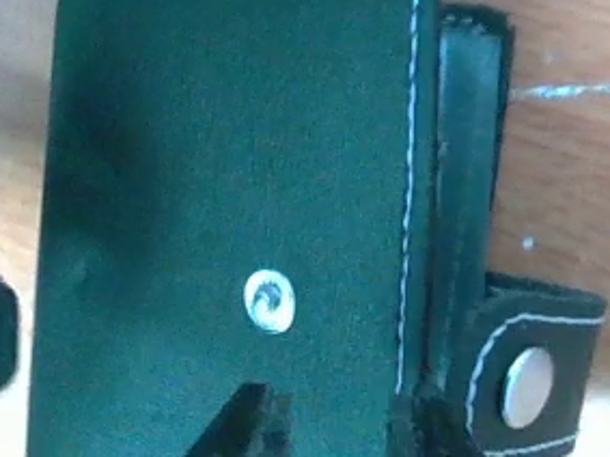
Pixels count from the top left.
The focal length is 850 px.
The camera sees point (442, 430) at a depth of eight centimetres.
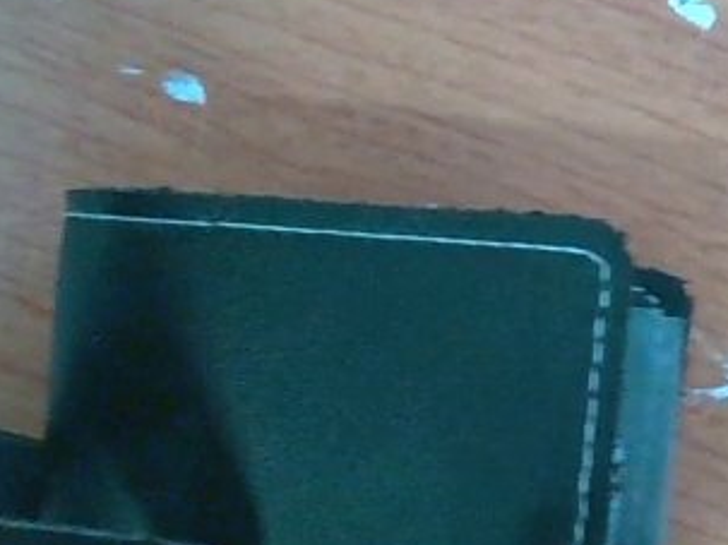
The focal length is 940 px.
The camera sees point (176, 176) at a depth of thirteen centimetres.
